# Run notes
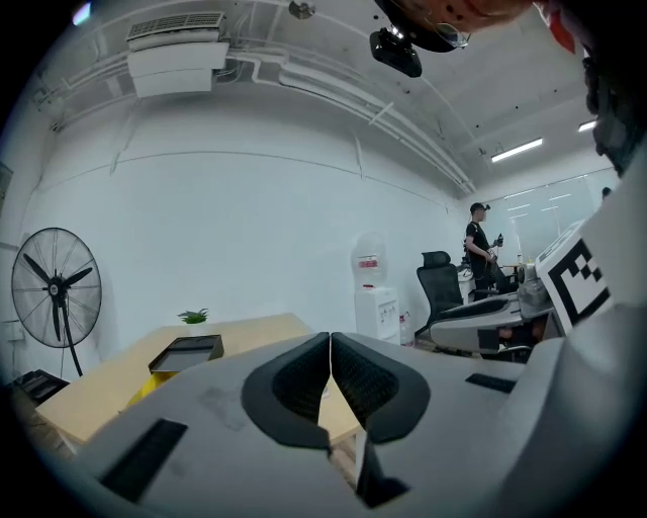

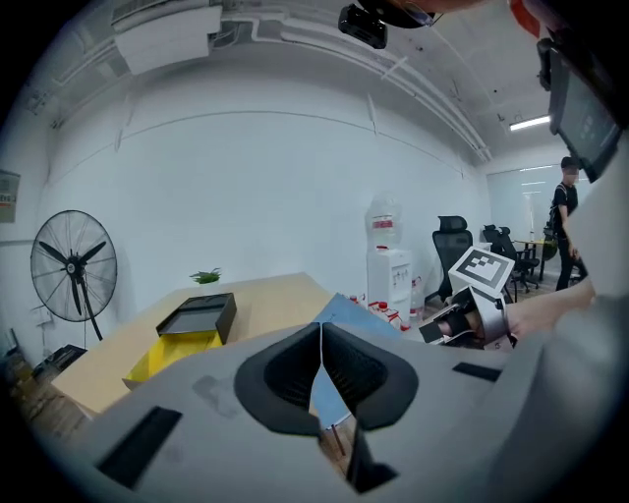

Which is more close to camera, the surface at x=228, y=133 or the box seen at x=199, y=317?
box seen at x=199, y=317
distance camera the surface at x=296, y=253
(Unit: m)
1.12
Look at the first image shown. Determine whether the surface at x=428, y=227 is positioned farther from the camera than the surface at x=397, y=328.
Yes
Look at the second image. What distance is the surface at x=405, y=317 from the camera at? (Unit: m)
1.20
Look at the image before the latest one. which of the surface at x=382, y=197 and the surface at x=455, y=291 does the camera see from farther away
surface at x=382, y=197
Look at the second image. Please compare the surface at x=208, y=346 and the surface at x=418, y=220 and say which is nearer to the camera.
surface at x=208, y=346
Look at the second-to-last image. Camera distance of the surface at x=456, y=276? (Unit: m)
1.30
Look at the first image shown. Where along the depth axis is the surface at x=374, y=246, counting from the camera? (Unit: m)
1.28
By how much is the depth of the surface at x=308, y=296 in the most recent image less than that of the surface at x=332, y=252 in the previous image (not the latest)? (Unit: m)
0.69
